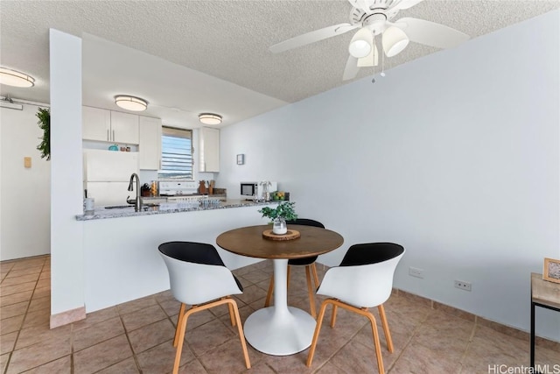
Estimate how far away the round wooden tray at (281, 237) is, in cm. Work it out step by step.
Edges: (262, 235), (300, 234)
Real size ≈ 30.8 cm
Apparent size = sqrt((300 - 262)^2 + (235 - 234)^2) = 38 px
Focal length ≈ 230 px
Depth = focal length * real size / apparent size = 230 * 30.8 / 38 = 186.4 cm
